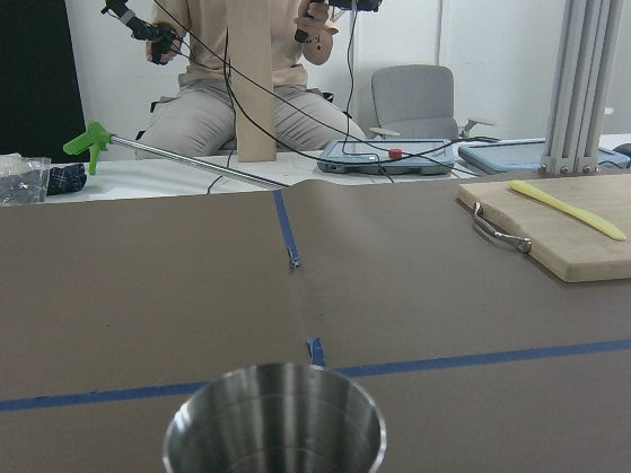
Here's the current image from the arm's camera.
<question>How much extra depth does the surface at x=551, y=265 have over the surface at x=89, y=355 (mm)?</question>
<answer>95</answer>
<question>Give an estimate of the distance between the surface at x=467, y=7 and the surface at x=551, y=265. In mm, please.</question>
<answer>2419</answer>
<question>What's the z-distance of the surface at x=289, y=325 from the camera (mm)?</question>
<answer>374</answer>
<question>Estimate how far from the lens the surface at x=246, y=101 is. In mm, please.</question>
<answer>1218</answer>
